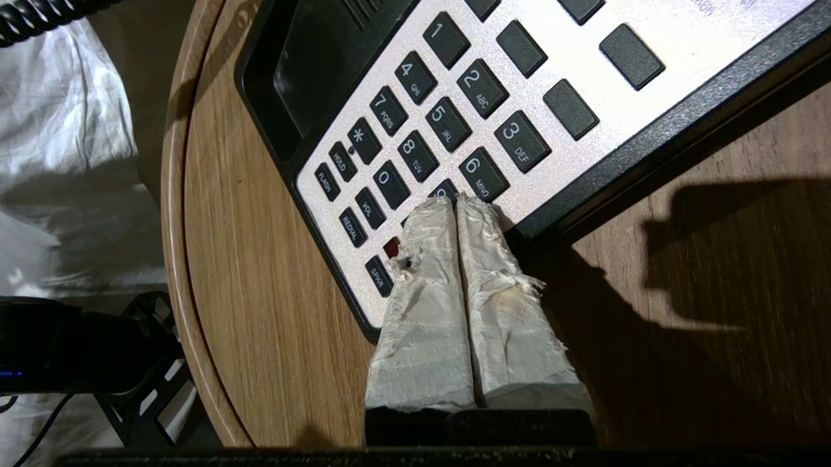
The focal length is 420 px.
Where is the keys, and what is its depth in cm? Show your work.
Location: (448, 123)
Edge pixels: (434, 105), (461, 143)
Size in pixels = √((461 − 434)² + (143 − 105)²) = 47 px
Real size ≈ 1.6 cm
Depth = focal length × real size / size in pixels = 420 × 1.6 / 47 = 14.3 cm
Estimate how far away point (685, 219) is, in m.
0.134
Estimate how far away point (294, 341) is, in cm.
23.9
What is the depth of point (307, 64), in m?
0.186
